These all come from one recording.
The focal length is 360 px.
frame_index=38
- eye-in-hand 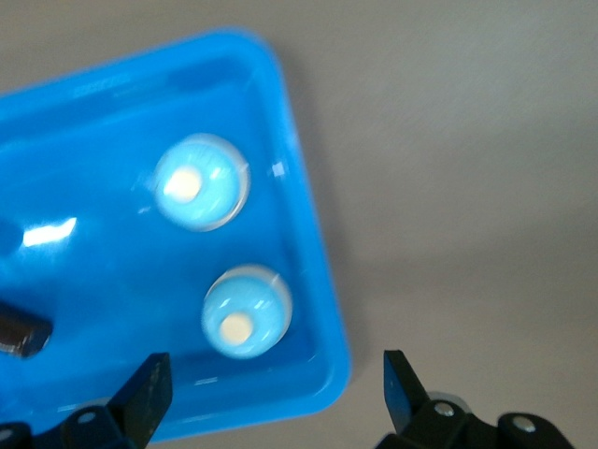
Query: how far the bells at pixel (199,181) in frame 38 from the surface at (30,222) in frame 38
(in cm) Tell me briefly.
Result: Roughly 16.2 cm.
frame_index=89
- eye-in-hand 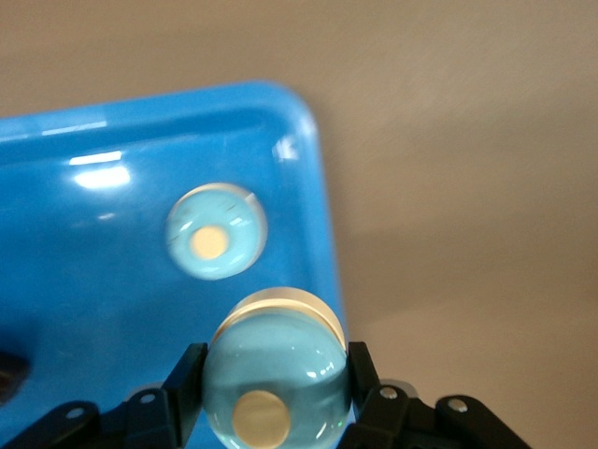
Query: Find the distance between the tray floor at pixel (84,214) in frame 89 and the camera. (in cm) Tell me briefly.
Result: Looks like 24.8 cm.
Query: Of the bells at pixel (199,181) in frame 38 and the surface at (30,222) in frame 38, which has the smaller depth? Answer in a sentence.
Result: The bells at pixel (199,181) in frame 38 is in front.
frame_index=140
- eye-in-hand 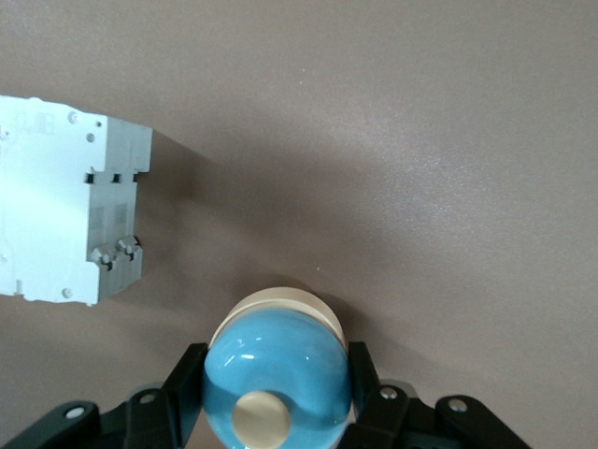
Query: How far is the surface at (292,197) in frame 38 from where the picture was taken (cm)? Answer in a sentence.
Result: It's about 23.3 cm away.
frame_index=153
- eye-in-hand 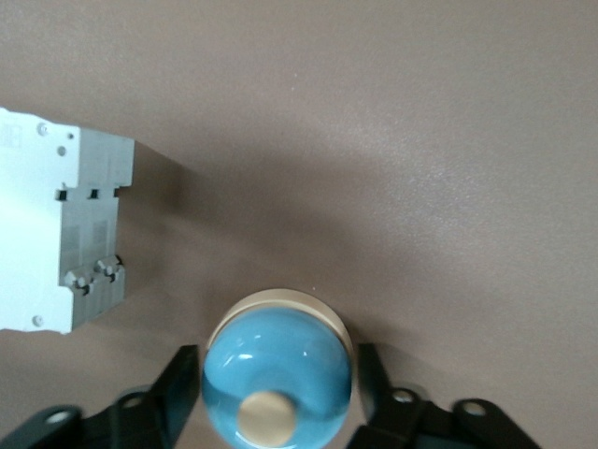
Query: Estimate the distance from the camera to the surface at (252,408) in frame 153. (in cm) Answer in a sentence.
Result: The surface at (252,408) in frame 153 sits about 12.0 cm away.
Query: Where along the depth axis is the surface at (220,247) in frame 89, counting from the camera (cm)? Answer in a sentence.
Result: The camera is 21.3 cm from the surface at (220,247) in frame 89.
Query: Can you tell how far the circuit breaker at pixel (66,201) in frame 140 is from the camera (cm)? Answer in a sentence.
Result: It's about 13.6 cm away.
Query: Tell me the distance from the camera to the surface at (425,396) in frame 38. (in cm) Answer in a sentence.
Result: The depth is 11.5 cm.
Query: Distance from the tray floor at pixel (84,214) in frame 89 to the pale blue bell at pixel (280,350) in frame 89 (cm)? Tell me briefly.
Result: Somewhere around 19.1 cm.
